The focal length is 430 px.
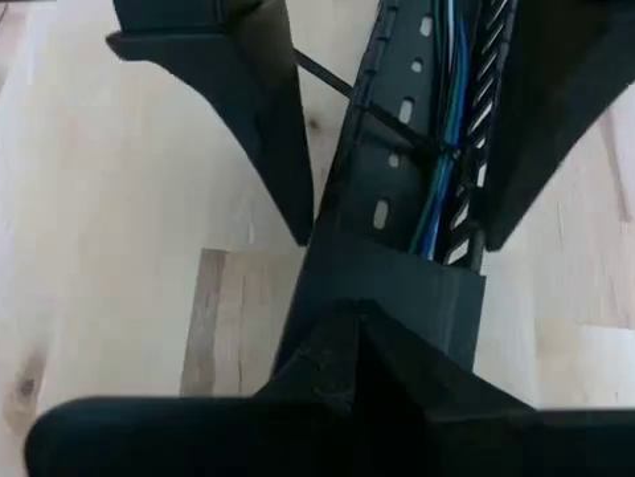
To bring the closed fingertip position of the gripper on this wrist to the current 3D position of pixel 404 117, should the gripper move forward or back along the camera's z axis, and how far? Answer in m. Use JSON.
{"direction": "forward", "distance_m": 0.022}

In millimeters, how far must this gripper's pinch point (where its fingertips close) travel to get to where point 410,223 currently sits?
33

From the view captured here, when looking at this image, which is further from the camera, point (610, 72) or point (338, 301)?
point (338, 301)

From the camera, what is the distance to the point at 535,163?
0.099m

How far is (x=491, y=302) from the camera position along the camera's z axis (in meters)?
0.141

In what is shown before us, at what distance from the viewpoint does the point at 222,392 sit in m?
0.124

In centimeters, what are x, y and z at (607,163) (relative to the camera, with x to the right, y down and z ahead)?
(10.7, -2.8, 15.9)

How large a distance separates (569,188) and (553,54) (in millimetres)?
78

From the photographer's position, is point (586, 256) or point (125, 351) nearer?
point (125, 351)

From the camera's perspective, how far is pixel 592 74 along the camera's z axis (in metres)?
0.085

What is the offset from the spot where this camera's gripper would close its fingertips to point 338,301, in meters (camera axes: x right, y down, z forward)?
(-0.004, -0.003, -0.001)

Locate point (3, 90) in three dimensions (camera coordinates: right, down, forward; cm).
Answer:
(-10.4, -4.9, 13.9)

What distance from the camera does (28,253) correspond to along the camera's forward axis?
0.419ft

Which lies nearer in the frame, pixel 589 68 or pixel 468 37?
pixel 589 68

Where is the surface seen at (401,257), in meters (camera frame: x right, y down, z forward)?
(0.022, 0.005, 0.112)

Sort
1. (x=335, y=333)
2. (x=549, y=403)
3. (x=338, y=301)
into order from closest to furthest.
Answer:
1. (x=335, y=333)
2. (x=338, y=301)
3. (x=549, y=403)

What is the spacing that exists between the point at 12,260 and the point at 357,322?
0.107 metres

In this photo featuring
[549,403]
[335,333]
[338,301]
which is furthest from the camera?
[549,403]

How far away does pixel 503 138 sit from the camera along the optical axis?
0.106m

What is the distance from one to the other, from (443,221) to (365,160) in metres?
0.029

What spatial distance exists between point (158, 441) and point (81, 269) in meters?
0.109

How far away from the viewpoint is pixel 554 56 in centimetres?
9.1

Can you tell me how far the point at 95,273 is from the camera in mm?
128

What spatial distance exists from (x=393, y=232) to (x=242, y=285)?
4.9 centimetres

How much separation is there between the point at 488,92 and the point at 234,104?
8.4 centimetres

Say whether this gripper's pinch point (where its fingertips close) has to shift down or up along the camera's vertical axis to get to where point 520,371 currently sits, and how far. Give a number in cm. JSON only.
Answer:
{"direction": "down", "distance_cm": 2.3}

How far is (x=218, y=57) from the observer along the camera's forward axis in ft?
0.261
